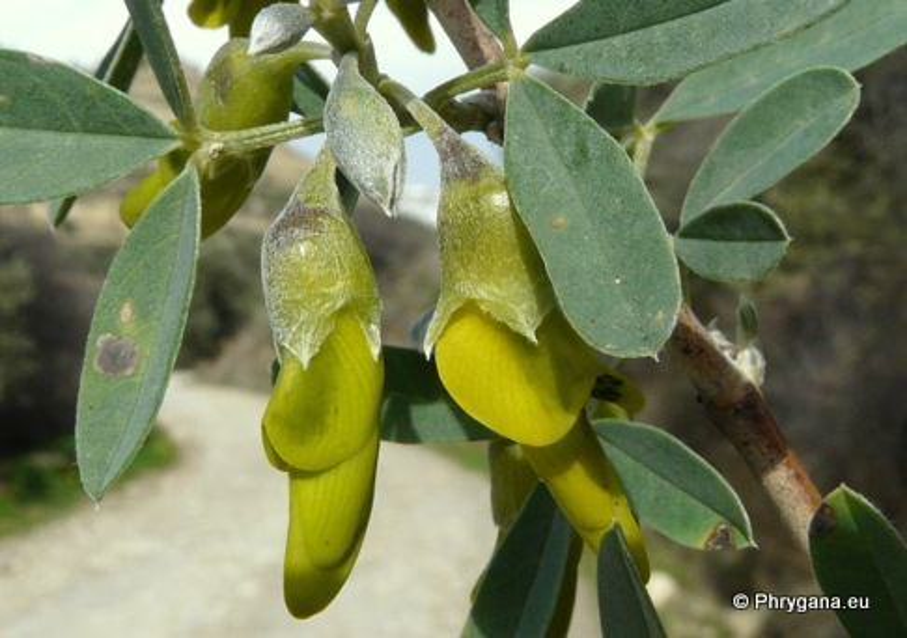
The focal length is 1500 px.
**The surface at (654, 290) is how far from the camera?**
6.5 cm

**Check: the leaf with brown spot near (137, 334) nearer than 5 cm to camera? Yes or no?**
No

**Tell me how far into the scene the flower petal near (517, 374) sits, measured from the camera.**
6.9 cm

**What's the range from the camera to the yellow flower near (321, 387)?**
7.0 cm

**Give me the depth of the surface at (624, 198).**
6.6 cm

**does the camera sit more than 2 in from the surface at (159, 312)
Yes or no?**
Yes

